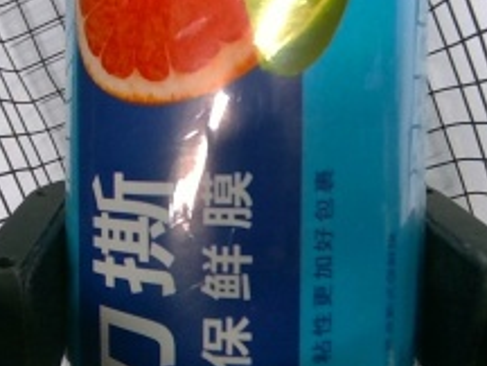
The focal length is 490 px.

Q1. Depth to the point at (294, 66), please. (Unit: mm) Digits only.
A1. 53

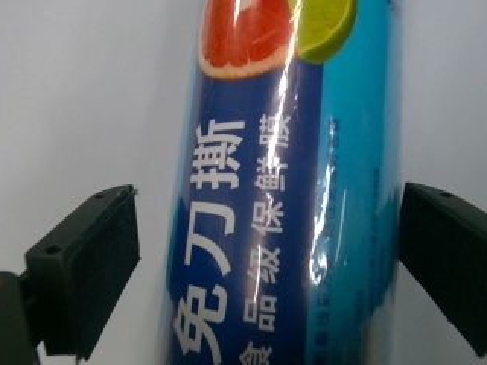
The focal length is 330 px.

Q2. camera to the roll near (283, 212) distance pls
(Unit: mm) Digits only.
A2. 67

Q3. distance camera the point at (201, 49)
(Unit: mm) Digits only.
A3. 73

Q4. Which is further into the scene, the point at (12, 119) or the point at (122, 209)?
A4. point at (12, 119)

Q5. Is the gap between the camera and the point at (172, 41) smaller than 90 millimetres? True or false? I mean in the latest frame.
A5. false

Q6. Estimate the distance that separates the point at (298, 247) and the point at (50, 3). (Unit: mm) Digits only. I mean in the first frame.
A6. 171

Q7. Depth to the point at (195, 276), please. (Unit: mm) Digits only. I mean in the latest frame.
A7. 71

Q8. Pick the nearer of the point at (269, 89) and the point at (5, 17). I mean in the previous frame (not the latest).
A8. point at (269, 89)

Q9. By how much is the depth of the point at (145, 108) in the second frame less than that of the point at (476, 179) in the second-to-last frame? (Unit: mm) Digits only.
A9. 57

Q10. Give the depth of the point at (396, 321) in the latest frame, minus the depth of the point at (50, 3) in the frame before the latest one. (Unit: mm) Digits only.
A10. -71

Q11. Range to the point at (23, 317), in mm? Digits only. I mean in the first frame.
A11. 65

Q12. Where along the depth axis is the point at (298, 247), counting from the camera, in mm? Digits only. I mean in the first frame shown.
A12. 56

